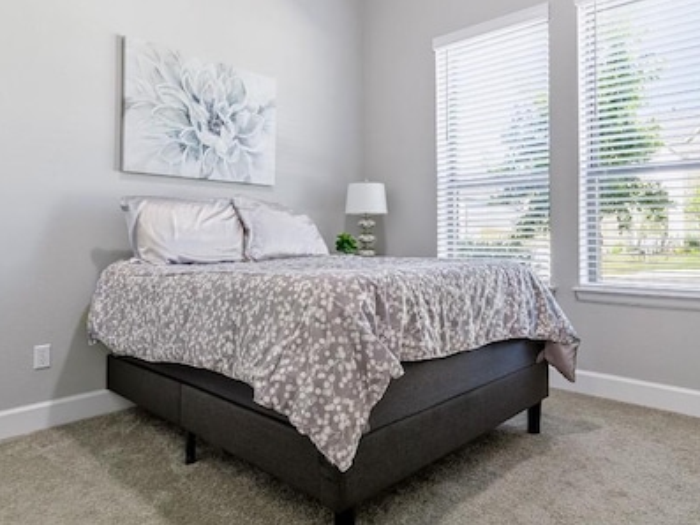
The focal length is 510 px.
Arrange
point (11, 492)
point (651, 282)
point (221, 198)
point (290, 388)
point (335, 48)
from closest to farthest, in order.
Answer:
point (290, 388) < point (11, 492) < point (651, 282) < point (221, 198) < point (335, 48)

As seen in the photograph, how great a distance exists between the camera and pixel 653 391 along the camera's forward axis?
271 centimetres

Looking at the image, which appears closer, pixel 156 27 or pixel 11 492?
pixel 11 492

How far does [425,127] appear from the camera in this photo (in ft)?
12.5

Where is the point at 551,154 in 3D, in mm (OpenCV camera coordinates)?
(1263, -683, 3081)

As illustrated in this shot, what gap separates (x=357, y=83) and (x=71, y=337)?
2.76 m

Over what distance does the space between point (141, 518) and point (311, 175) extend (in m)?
2.59

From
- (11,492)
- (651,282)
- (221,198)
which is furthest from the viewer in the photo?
(221,198)

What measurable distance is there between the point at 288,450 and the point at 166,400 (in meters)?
0.94

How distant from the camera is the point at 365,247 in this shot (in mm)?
3945

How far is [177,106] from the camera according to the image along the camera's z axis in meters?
3.07

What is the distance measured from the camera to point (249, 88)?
3399mm

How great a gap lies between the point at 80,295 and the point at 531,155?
276cm

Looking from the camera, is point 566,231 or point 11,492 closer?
point 11,492

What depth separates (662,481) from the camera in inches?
74.8

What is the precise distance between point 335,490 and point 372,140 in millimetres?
3165

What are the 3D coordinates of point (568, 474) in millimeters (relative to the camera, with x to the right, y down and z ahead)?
(854, 820, 1988)

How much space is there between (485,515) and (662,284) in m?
1.75

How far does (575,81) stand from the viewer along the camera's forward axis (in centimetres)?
295

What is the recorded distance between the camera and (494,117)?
3412 mm

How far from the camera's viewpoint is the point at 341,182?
410 cm

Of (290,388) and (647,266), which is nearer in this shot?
(290,388)

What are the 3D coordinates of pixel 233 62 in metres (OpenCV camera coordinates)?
(-0.76, -1.32, 3.36)
